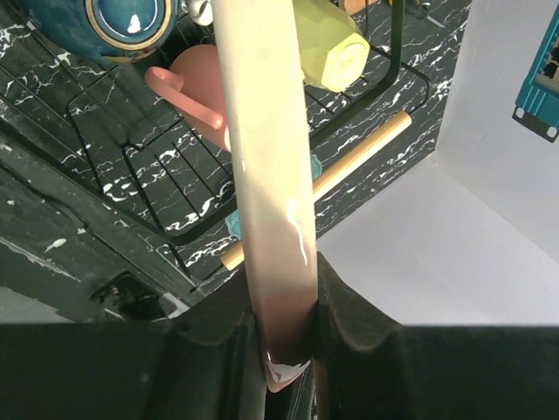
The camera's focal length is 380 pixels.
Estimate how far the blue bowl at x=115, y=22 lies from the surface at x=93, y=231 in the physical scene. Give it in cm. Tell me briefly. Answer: They're about 32.9 cm apart.
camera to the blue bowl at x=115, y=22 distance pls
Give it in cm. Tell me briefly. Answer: About 27.1 cm.
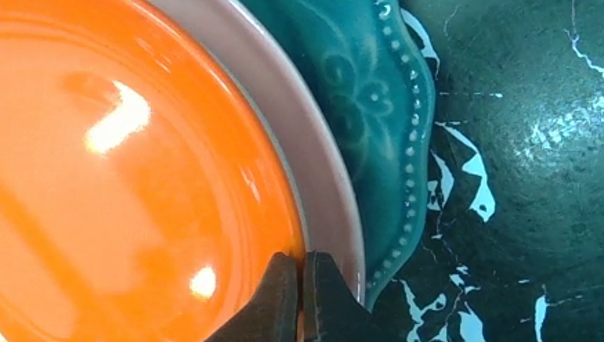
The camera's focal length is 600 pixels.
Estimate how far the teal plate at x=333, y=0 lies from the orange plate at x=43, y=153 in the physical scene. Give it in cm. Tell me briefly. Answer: They're about 9.8 cm apart.
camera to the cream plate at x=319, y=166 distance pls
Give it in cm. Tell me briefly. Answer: About 15.5 cm.
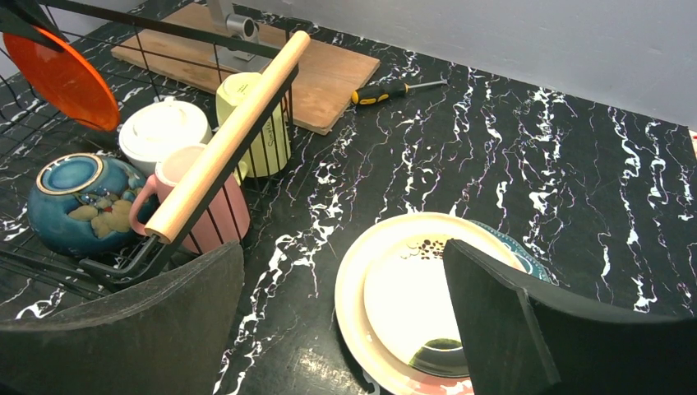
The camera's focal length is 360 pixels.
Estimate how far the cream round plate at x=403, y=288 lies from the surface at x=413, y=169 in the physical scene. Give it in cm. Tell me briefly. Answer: They're about 20.5 cm apart.
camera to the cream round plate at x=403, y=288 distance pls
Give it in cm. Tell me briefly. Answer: About 37.6 cm.
